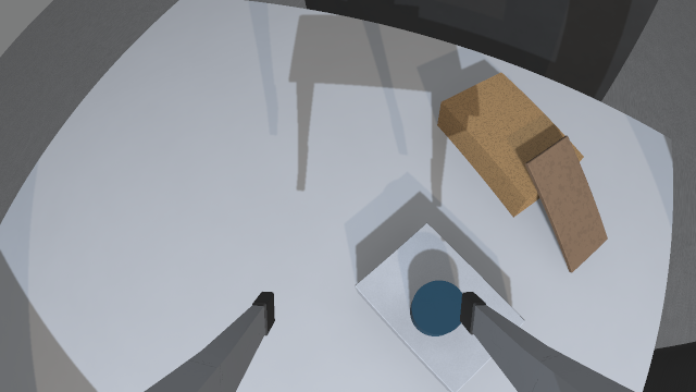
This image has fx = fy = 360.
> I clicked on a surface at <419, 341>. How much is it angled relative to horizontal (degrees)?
0°
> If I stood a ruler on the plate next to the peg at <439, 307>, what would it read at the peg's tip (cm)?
1.5 centimetres
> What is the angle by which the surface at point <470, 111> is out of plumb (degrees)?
90°
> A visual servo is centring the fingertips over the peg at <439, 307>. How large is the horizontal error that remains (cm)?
3.5 centimetres
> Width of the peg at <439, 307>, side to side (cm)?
2.9 centimetres
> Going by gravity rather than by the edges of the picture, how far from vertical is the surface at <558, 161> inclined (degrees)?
63°
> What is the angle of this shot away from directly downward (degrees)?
27°
